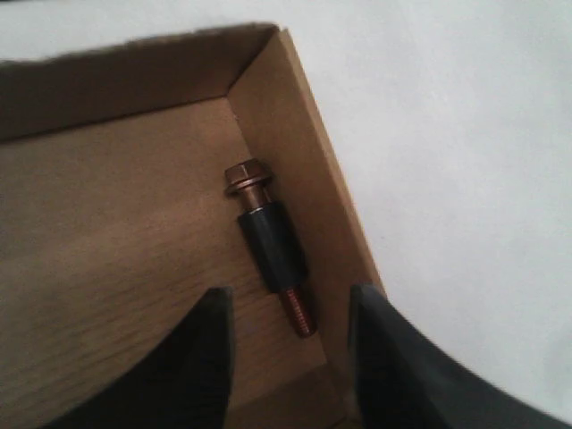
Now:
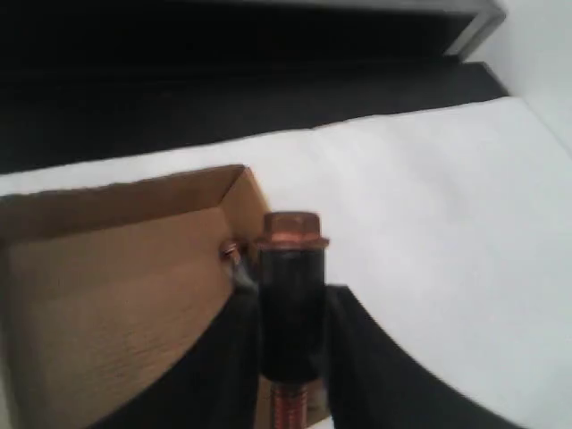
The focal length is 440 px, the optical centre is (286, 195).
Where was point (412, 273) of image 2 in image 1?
[453, 241]
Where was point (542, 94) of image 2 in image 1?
out of view
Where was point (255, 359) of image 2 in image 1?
on the gripper
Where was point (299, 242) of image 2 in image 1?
moved
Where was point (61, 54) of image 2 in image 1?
out of view
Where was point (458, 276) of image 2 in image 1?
[507, 244]
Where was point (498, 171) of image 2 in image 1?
[556, 103]
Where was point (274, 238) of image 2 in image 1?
moved
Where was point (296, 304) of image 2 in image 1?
moved
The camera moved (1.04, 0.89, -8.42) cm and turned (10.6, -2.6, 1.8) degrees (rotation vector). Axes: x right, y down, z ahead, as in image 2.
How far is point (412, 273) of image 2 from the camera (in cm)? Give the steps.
In image 1: (453, 241)
Lens distortion: small
Corrected for the turn = (453, 241) rotated by (-10.6, 2.6, -1.8) degrees = (486, 322)
Parallax in x = 486 - 412 = 74 px
Pixels from centre = 486 - 286 = 200 px
Depth = (focal length × move right - pixels from centre × move ahead) / parallax = (440 × 1.04 - 200 × (-8.42)) / 74 = (457.6 - (-1684)) / 74 = 2141.6 / 74 = 28.9 cm
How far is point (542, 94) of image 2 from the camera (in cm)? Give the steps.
In image 1: out of view, so can't triangulate
Depth ≈ 46.6 cm
